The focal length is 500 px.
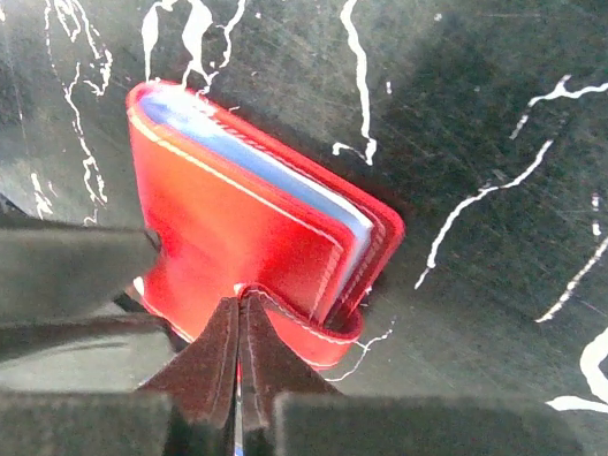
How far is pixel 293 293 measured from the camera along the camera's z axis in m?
0.142

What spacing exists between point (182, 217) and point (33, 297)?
71 millimetres

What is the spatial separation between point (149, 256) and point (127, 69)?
6.6cm

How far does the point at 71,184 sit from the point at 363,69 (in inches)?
5.91

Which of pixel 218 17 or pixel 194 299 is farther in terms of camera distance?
pixel 194 299

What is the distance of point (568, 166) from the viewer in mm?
98

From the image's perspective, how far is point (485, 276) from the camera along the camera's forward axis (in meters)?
0.125

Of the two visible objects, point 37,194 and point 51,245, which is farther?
point 37,194

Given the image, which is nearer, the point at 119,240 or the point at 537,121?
the point at 537,121

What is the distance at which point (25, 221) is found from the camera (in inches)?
6.59

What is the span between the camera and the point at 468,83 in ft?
0.322

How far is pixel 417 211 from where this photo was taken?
0.402ft

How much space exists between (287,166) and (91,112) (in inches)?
3.27

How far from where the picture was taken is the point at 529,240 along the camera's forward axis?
0.369 feet

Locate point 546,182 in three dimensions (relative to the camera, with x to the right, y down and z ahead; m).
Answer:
(0.047, -0.009, 0.103)

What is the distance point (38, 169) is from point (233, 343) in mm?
163

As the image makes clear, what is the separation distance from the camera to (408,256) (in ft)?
0.437

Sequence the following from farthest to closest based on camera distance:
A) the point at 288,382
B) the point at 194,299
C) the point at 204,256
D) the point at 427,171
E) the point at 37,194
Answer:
1. the point at 37,194
2. the point at 194,299
3. the point at 204,256
4. the point at 427,171
5. the point at 288,382

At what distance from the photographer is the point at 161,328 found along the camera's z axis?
12.8 centimetres

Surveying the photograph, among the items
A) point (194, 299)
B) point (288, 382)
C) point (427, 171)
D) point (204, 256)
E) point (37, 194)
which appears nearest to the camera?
point (288, 382)

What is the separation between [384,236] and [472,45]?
50 millimetres

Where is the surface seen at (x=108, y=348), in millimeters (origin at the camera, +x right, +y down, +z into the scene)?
(-50, 31, 123)

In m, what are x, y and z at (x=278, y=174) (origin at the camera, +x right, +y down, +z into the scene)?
(-0.007, -0.013, 0.125)
